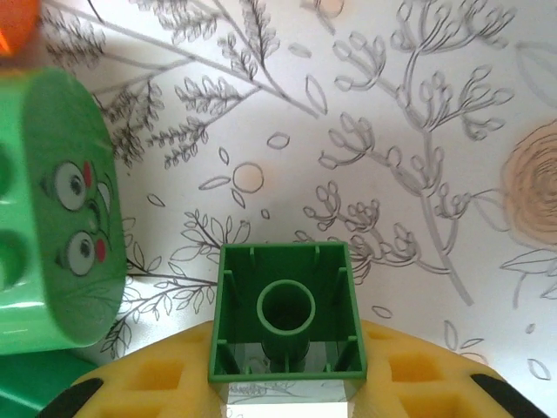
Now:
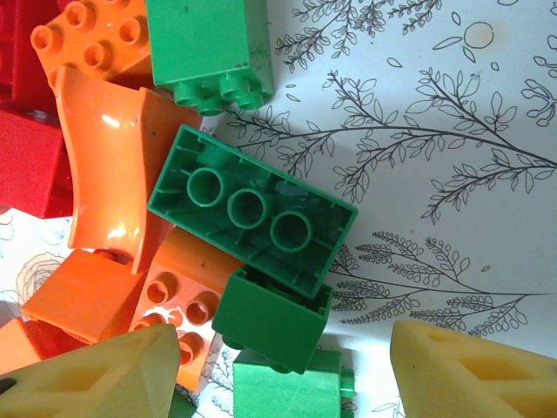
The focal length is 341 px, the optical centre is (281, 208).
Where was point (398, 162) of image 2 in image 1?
[163, 314]
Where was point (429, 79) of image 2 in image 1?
[196, 223]
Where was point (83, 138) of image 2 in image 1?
out of view
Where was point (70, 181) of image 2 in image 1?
out of view
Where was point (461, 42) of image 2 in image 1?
[230, 183]
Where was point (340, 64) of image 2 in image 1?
hidden
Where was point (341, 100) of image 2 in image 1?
hidden
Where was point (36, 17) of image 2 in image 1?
out of view
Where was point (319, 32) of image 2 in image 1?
hidden
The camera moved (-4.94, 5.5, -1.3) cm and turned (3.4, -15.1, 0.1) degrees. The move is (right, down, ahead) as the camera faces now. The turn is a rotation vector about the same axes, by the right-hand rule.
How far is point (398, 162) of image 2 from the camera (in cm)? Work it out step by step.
In image 1: (163, 314)
Lens distortion: small
With the camera's turn undone = (163, 314) rotated by (-3.4, 15.1, -0.1) degrees = (256, 330)
Disparity in y = 330 − 162 = 168 px
Pixels from centre = 330 − 208 = 122 px
Depth = (focal length × move down − pixels from centre × move ahead) ÷ disparity = (341 × 5.5 − 122 × (-1.3)) ÷ 168 = (1875.5 − (-158.6)) ÷ 168 = 2034.1 ÷ 168 = 12.1 cm
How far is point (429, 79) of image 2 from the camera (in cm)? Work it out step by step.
In image 1: (196, 223)
Lens distortion: small
With the camera's turn undone = (196, 223) rotated by (-3.4, 15.1, -0.1) degrees = (287, 243)
Disparity in y = 243 − 79 = 164 px
Pixels from centre = 243 − 208 = 35 px
Depth = (focal length × move down − pixels from centre × move ahead) ÷ disparity = (341 × 5.5 − 35 × (-1.3)) ÷ 164 = (1875.5 − (-45.5)) ÷ 164 = 1921 ÷ 164 = 11.7 cm
